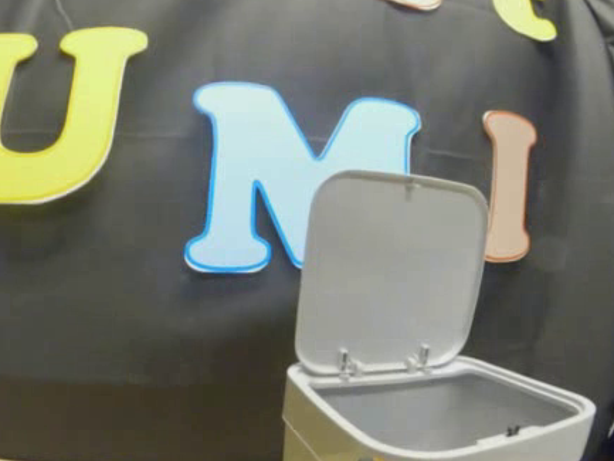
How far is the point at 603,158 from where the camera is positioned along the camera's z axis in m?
0.985

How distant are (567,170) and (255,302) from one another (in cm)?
80.1

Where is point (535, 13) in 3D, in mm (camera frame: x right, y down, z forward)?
(634, -672, 983)

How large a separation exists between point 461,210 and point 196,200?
407 millimetres

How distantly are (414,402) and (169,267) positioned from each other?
428mm

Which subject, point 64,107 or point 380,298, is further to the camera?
point 64,107

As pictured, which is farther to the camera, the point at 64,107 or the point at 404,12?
the point at 404,12

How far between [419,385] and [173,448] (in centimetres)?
45.0

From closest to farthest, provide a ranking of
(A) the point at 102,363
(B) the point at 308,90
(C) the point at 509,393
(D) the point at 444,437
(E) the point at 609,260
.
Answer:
(C) the point at 509,393
(D) the point at 444,437
(A) the point at 102,363
(B) the point at 308,90
(E) the point at 609,260

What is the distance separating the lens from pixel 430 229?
1.579ft

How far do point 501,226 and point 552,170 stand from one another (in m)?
0.220

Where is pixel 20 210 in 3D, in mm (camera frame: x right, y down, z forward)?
(-458, -48, 628)

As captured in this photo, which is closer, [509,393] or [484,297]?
[509,393]

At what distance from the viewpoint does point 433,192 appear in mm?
480

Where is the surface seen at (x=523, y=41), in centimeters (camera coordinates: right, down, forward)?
(55.4, -54.0, 95.4)

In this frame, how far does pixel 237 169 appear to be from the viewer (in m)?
0.716

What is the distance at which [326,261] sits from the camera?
44.1 cm

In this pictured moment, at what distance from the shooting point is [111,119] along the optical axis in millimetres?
673

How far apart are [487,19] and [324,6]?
42.4 centimetres

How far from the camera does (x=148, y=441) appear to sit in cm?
64.6

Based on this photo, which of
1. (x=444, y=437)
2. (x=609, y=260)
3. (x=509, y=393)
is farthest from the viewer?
(x=609, y=260)

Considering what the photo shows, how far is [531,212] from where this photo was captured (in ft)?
2.955

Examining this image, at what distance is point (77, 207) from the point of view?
2.143 feet
